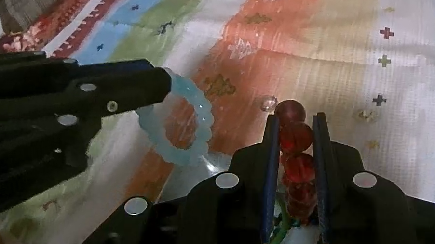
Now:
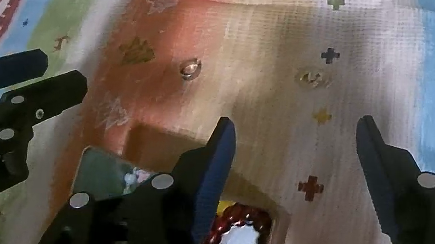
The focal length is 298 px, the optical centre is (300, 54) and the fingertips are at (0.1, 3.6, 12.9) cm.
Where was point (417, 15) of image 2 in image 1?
out of view
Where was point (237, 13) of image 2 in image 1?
[307, 65]
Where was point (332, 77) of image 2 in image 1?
[380, 116]
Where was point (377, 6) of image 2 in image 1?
[415, 65]
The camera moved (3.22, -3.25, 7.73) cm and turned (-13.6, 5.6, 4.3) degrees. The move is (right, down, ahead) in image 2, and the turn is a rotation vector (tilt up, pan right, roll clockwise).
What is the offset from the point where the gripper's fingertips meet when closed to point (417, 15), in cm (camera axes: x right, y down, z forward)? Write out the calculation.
Same point in image 1: out of view, so can't triangulate
Estimated depth ≈ 26.0 cm
Right of the camera ≈ 10.9 cm
Down from the camera ≈ -3.6 cm
Offset = (right, down, depth) − fingertips = (10.9, -3.6, 26.0) − (0.1, 3.6, 12.9) = (10.8, -7.2, 13.1) cm
Between the fingers? no
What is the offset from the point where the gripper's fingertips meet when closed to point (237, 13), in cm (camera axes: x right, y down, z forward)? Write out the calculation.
Same point in image 1: (307, 65)
Lens distortion: small
Without the rotation = (307, 65) rotated by (13.6, -5.6, -4.3) degrees = (276, -6)
Disparity in x = 276 − 237 = 39 px
Pixels from centre = 276 − 300 = -24 px
Depth = (focal length × move right − pixels from centre × move ahead) / disparity = (298 × 3.22 − (-24) × 7.73) / 39 = (959.56 − (-185.52)) / 39 = 1145.08 / 39 = 29.4 cm
Right of the camera ≈ -6.4 cm
Down from the camera ≈ -4.1 cm
Offset = (right, down, depth) − fingertips = (-6.4, -4.1, 29.4) − (0.1, 3.6, 12.9) = (-6.5, -7.7, 16.5) cm
Between the fingers? no
